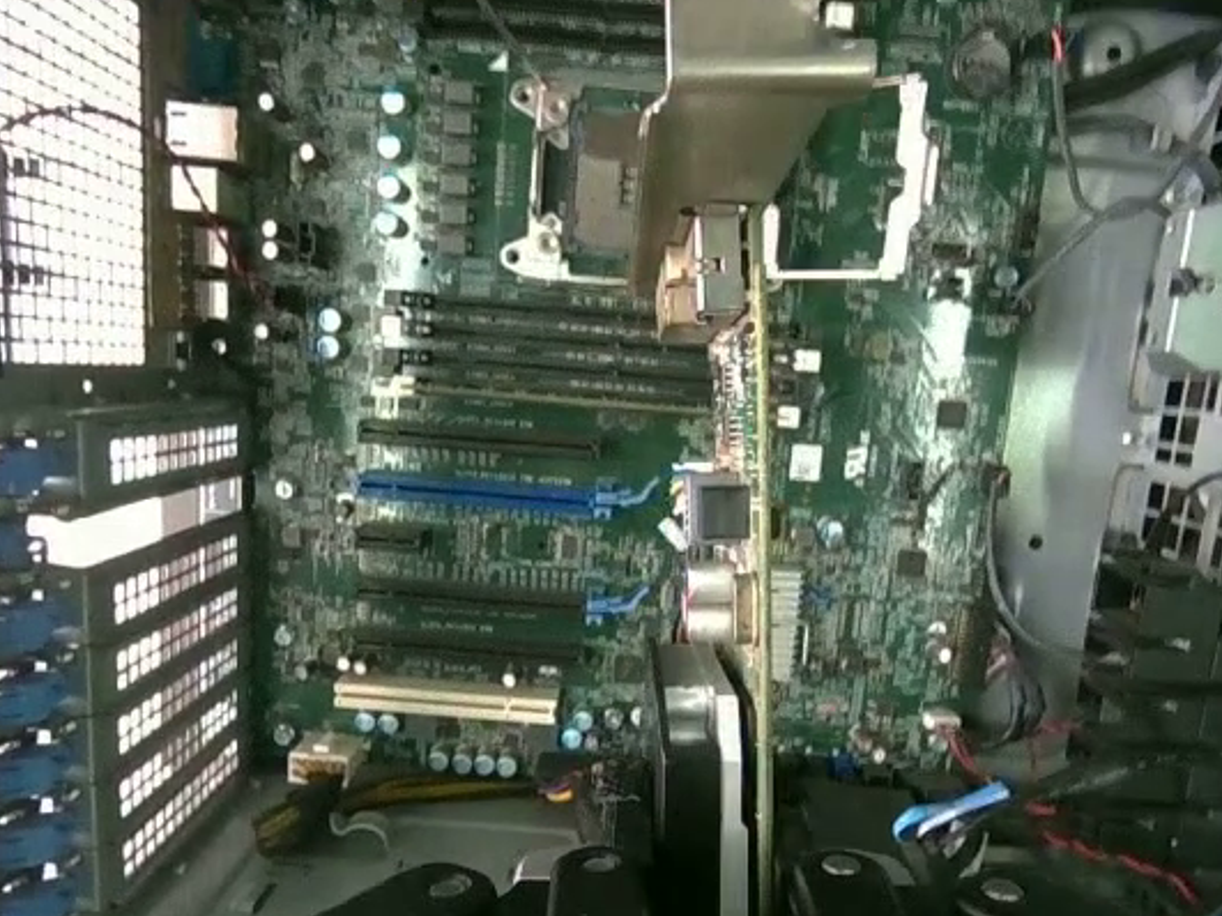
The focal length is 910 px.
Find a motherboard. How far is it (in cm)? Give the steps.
Position in the image: (516, 489)
Edge pixels: (258, 371), (1011, 371)
Size in pixels = 1011 - 258 = 753 px
Physical size: about 28.3 cm
Distance from the camera = focal length * physical size / size in pixels = 910 * 28.3 / 753 = 34.2 cm
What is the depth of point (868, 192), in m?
0.328
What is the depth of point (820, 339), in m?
0.337
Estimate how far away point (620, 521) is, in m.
0.349
